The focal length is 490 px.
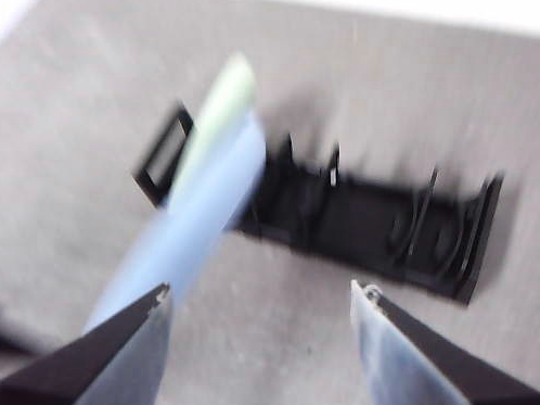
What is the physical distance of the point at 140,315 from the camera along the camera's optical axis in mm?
106

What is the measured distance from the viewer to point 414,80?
0.687 meters

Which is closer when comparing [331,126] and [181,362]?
[181,362]

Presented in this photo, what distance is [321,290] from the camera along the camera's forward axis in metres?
0.556

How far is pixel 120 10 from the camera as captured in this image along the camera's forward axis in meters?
0.891

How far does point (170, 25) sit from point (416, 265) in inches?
23.10

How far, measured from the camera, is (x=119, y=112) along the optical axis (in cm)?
76.3

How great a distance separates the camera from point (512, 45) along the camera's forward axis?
0.681 metres

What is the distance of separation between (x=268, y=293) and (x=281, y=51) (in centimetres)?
39.7

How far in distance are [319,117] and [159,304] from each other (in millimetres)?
600

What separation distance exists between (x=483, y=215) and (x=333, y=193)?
0.181m

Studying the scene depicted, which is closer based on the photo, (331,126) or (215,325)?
(215,325)

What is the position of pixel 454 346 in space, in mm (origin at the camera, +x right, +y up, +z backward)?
(37, -29, -97)

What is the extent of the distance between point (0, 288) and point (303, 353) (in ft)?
1.331

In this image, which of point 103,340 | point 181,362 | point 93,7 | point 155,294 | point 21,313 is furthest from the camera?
point 93,7

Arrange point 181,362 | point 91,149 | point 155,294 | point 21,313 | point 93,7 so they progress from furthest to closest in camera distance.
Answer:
1. point 93,7
2. point 91,149
3. point 21,313
4. point 181,362
5. point 155,294

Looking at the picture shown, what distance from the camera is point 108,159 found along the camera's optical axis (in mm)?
720

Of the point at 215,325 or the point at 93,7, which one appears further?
the point at 93,7

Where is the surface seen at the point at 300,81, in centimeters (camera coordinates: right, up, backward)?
(4.6, 18.0, -72.7)

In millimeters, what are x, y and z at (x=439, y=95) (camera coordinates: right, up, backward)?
(231, 146, -666)

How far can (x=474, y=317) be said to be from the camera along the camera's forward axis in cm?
51.0

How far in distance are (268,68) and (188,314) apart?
0.393 metres

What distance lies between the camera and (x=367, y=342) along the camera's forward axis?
0.393 ft
